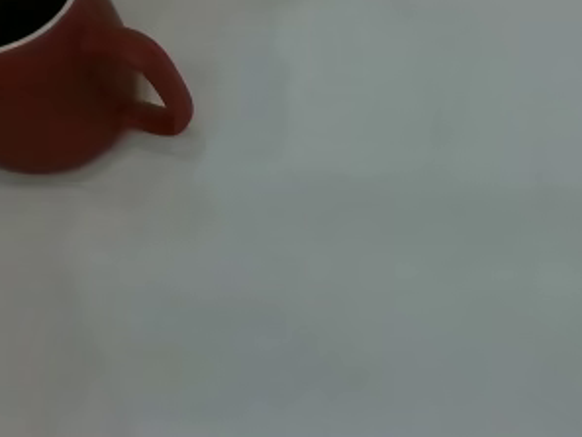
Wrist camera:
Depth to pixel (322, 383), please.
Its depth is about 517 millimeters.
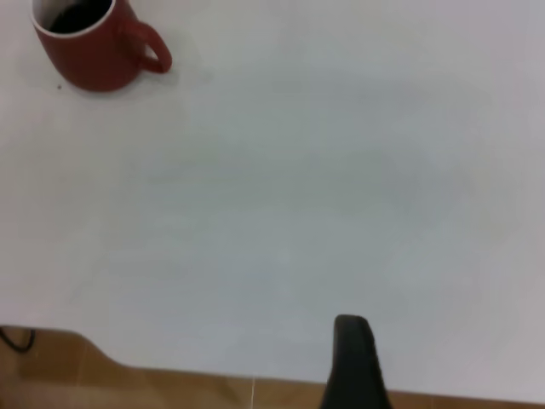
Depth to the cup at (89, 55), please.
Its depth is about 483 millimeters.
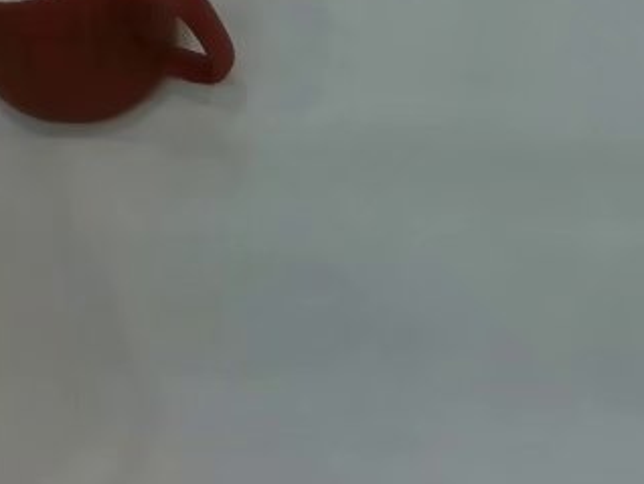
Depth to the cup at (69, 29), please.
Its depth is about 533 millimeters.
